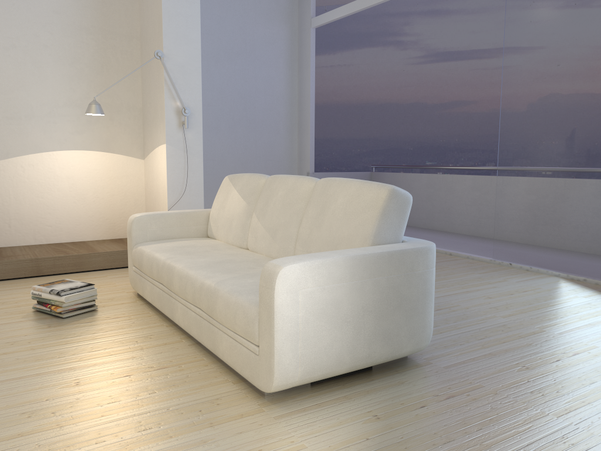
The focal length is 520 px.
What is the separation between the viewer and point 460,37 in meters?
9.70

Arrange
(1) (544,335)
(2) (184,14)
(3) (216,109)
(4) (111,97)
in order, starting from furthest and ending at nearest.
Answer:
(3) (216,109) → (4) (111,97) → (2) (184,14) → (1) (544,335)

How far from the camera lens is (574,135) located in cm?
415

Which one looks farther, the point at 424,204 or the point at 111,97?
the point at 424,204

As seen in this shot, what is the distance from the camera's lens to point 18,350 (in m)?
2.60

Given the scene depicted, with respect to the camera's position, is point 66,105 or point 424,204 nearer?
point 66,105

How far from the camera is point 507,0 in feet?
15.0

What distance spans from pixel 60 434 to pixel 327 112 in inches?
371

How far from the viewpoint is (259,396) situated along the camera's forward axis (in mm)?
2110

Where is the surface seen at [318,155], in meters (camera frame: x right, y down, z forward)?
(0.38, -1.45, 10.79)

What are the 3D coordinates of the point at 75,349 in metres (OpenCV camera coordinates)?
(-1.13, 0.62, 2.62)

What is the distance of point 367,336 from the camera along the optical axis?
2.20 m

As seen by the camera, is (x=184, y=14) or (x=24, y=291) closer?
(x=24, y=291)

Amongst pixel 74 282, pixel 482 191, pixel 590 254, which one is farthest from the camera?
pixel 482 191

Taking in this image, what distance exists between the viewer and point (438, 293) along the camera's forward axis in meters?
3.76

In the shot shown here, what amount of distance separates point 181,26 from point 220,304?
3187mm

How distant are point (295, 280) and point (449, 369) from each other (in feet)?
3.05

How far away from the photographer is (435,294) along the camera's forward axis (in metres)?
3.72

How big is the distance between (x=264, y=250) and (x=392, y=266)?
107 centimetres

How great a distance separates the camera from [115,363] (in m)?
2.44

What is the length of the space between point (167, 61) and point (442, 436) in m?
3.89

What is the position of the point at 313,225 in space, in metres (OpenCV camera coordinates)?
(0.07, 0.00, 2.73)

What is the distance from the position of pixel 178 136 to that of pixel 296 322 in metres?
3.14
